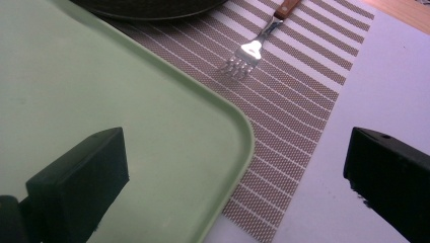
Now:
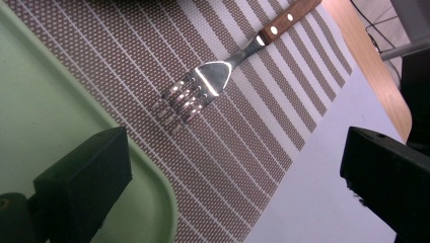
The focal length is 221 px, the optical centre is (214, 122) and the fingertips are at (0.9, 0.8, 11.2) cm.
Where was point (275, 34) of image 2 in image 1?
[286, 11]
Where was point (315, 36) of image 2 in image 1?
[325, 3]
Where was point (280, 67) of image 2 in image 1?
[301, 32]
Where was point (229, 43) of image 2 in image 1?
[256, 29]
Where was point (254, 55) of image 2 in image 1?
[276, 30]
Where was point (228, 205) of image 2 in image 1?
[284, 125]
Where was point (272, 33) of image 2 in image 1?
[283, 11]
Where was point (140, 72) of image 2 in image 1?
[204, 60]
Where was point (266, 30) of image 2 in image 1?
[278, 10]
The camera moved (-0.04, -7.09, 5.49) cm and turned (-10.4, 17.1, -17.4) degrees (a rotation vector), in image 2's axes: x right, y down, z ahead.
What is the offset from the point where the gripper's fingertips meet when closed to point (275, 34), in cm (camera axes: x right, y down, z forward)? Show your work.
Match in image 1: (286, 11)
Lens distortion: small
Without the rotation = (286, 11) rotated by (10.4, -17.1, 17.4) degrees = (258, -15)
Parallax in y = -15 - 34 = -49 px
Pixels from centre = -15 - 122 = -137 px
Depth = (focal length × move down - pixels from centre × move ahead) / parallax = (221 × (-7.09) - (-137) × 5.49) / (-49) = (-1566.89 - (-752.13)) / (-49) = -814.76 / (-49) = 16.6 cm
Right of the camera = (x - centre x) × depth / focal length = (275 - 214) × 16.6 / 221 = 4.6 cm
Down from the camera = (y - centre y) × depth / focal length = (34 - 122) × 16.6 / 221 = -6.6 cm
From the fingertips = (right, down, depth) - fingertips = (4.6, -6.6, 16.6) - (0.9, 0.8, 11.2) = (3.7, -7.4, 5.4) cm
Between the fingers? no
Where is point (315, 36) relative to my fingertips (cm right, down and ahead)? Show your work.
Match in image 1: (325, 3)
Lens distortion: small
Without the rotation = (325, 3) rotated by (10.4, -17.1, 17.4) degrees = (293, -5)
Parallax in y = -5 - 36 = -41 px
Pixels from centre = -5 - 122 = -127 px
Depth = (focal length × move down - pixels from centre × move ahead) / parallax = (221 × (-7.09) - (-127) × 5.49) / (-41) = (-1566.89 - (-697.23)) / (-41) = -869.66 / (-41) = 21.2 cm
Right of the camera ≈ 9.9 cm
Down from the camera ≈ -8.3 cm
From the fingertips = (right, down, depth) - fingertips = (9.9, -8.3, 21.2) - (0.9, 0.8, 11.2) = (9.0, -9.1, 10.0) cm
Between the fingers? no
